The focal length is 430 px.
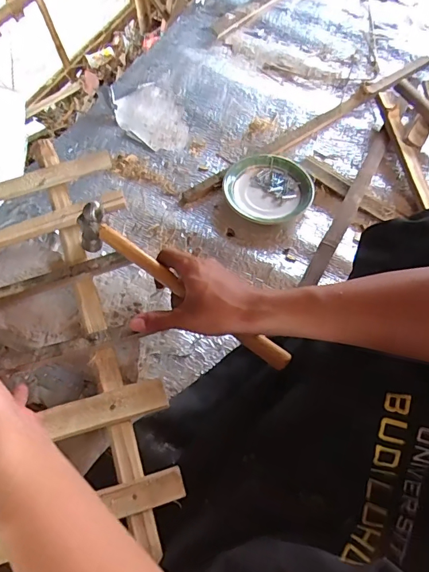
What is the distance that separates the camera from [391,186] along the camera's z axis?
0.653 meters

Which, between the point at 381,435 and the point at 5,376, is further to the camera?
the point at 5,376

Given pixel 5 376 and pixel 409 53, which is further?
pixel 409 53

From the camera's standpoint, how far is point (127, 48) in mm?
1494

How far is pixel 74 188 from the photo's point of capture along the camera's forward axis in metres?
0.646

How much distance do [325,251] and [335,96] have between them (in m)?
0.345

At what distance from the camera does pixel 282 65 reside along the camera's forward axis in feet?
2.572

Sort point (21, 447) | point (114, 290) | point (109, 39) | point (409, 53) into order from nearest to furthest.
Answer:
point (21, 447) → point (114, 290) → point (409, 53) → point (109, 39)

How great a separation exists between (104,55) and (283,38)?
87.9cm

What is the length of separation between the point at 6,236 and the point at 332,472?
1.393ft

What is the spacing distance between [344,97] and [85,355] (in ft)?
2.066

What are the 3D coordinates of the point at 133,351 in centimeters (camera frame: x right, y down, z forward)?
(-8.5, 6.9, 45.3)

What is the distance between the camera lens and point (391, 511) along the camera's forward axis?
0.387 m

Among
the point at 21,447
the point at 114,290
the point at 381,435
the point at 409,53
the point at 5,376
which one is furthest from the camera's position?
the point at 409,53

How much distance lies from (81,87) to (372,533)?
1514 millimetres

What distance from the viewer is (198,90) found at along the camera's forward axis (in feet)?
2.455

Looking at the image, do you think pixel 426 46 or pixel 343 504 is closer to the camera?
pixel 343 504

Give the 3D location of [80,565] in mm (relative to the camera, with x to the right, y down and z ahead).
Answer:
(-72, 151, 231)

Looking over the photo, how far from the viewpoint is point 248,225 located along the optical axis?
0.624 m

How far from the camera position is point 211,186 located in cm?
65.5

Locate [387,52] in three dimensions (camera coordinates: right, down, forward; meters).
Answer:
(0.319, -0.432, 0.791)

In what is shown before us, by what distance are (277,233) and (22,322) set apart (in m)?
0.358

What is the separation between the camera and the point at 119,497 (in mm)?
368
